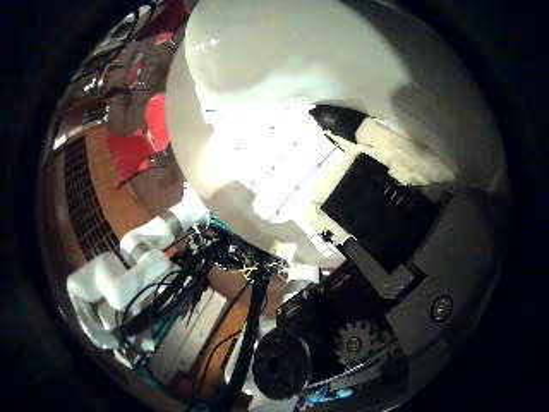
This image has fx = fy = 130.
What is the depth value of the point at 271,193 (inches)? Estimated at 9.1 in.
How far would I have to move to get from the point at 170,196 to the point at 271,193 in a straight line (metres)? About 2.050 m apart.
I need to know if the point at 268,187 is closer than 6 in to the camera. No.
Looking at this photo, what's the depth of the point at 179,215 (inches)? 14.4 in from the camera.
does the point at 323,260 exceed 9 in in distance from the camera Yes.
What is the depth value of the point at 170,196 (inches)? Its depth is about 63.6 in.
